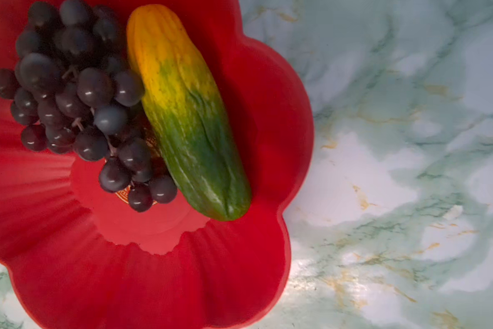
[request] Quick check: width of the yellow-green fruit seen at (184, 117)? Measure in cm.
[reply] 4.3 cm
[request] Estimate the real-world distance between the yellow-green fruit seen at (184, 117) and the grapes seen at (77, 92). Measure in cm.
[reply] 5.6 cm
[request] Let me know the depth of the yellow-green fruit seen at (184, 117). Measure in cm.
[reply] 14.9 cm
